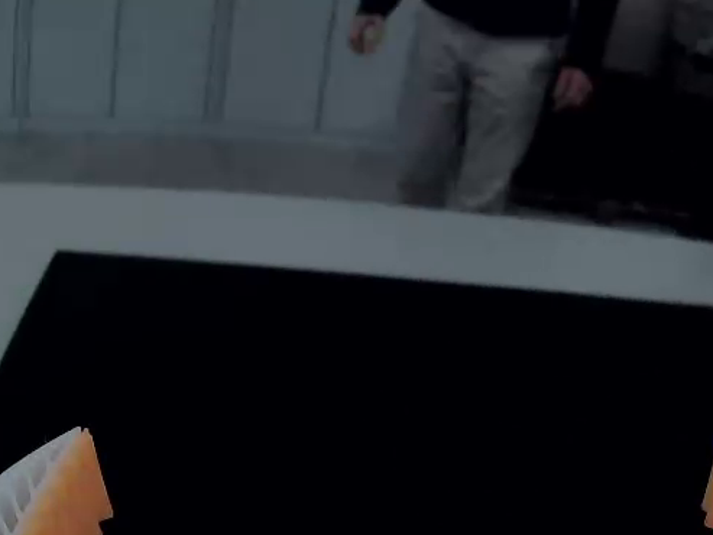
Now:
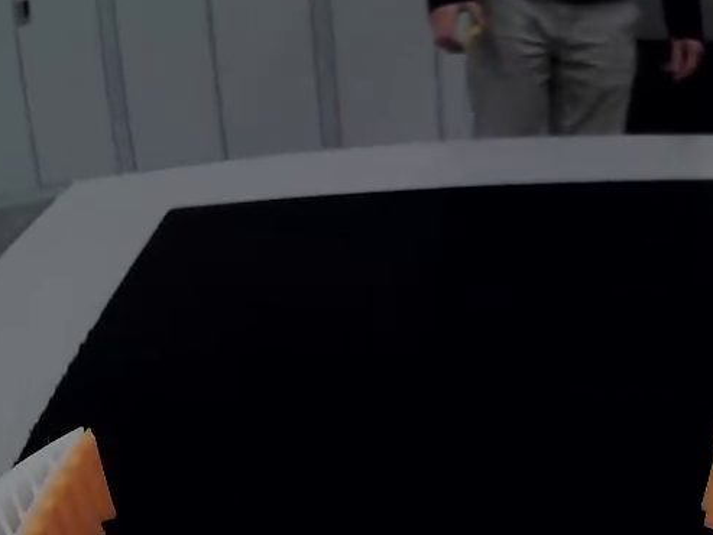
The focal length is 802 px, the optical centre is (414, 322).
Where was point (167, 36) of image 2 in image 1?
out of view
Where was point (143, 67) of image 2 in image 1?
[53, 17]
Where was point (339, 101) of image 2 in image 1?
[228, 76]
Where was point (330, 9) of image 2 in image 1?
out of view
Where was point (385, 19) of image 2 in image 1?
[287, 4]
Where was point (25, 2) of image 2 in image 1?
out of view
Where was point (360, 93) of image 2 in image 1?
[250, 71]
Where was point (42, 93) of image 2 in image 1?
out of view
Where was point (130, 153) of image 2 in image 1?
[26, 98]
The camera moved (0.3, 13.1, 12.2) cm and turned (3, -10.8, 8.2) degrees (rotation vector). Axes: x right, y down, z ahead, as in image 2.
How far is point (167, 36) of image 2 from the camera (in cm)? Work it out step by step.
Same point in image 1: out of view, so can't triangulate
Estimated depth ≈ 315.1 cm
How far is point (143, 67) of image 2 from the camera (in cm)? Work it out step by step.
Same point in image 1: (53, 17)
Lens distortion: too large to triangulate
Estimated depth ≈ 320.8 cm
